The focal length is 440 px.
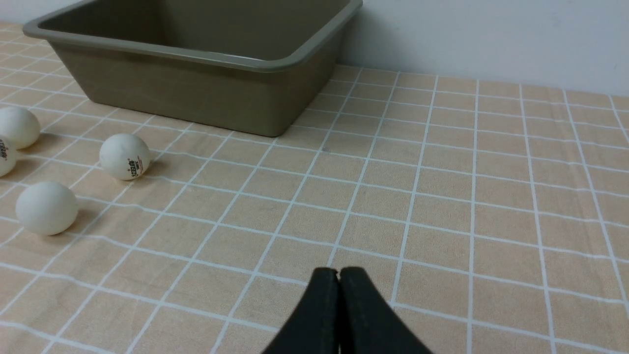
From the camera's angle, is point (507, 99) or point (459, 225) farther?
point (507, 99)

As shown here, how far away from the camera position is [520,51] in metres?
0.518

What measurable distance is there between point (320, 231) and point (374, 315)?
252 mm

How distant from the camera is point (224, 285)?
301mm

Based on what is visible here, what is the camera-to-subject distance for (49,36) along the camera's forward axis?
42.8cm

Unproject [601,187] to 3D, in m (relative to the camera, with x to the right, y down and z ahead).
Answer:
(0.236, 0.002, 0.381)

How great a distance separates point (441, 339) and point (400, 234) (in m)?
0.089

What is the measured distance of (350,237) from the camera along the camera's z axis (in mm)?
336

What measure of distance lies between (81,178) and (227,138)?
13.5 centimetres

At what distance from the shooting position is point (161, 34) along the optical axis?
0.612 m

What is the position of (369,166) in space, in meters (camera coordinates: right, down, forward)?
(0.042, -0.017, 0.407)

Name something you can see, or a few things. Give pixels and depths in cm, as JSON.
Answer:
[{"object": "balls", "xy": [47, 207], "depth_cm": 32.0}, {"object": "box", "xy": [196, 93], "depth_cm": 42.9}]

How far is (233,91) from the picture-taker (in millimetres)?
411

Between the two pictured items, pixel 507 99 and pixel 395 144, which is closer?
pixel 395 144

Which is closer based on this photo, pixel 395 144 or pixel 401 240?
pixel 401 240

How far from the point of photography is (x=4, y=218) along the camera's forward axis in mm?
356

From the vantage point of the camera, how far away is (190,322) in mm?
279

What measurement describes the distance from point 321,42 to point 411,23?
17.9 cm
